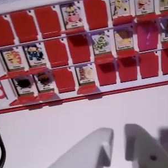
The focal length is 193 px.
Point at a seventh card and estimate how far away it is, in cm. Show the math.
Position in the image: (148, 36)
Endpoints: (137, 37), (157, 34)
Span in pixels = √((157 - 137)² + (37 - 34)²) = 20 px
True span ≈ 2.7 cm
Depth = focal length × true span / span in pixels = 193 × 2.7 / 20 = 26.1 cm
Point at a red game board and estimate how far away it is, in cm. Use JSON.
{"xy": [90, 39], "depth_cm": 26.1}
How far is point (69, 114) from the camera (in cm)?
29.9
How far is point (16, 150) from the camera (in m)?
0.288
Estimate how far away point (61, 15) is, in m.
0.248
